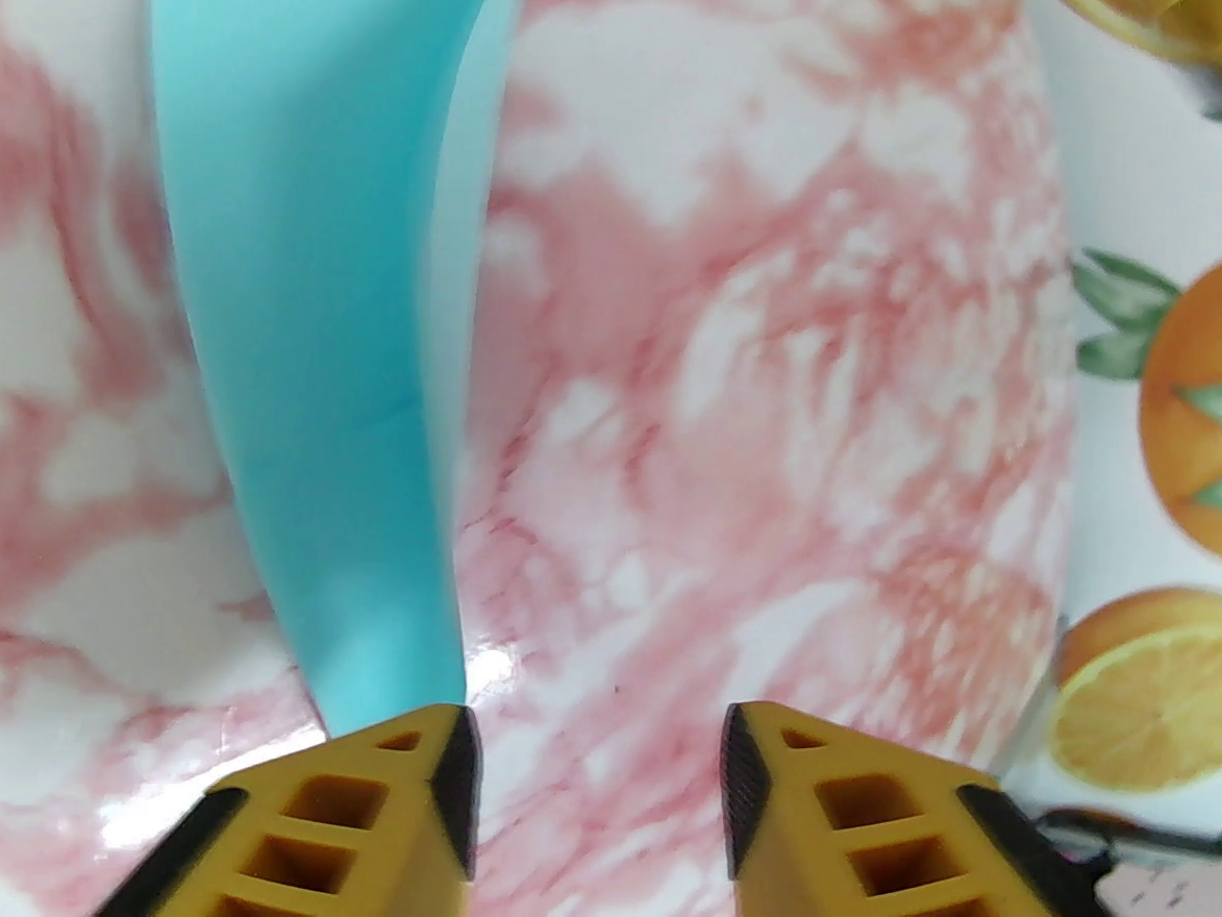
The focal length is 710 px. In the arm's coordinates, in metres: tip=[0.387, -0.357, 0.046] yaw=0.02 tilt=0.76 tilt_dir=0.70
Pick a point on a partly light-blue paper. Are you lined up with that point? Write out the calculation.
Partly light-blue paper: pixel (334, 3)
Going straight down, the gripper lands at: (426, 629)
Offset right in the image ≈ -0.022 m
Offset up in the image ≈ 0.112 m
Image right, in the arm's axes = (cos(yaw), sin(yaw)) = (cos(0.02), sin(0.02)) = (1.000, 0.020)
Image up, in the arm's axes = (-sin(yaw), cos(yaw)) = (-0.020, 1.000)
Move = offset right × image right + offset up × image up = -0.022 × (1.000, 0.020) + 0.112 × (-0.020, 1.000) = (-0.024, 0.112) m
Target = tip + move = (0.387, -0.357) + (-0.024, 0.112) = (0.363, -0.245) m
Distance to move = √((-0.024)² + 0.112²) = 0.115 m
Lined up (within 0.02 m)? 0.115 ≥ 0.02, so no
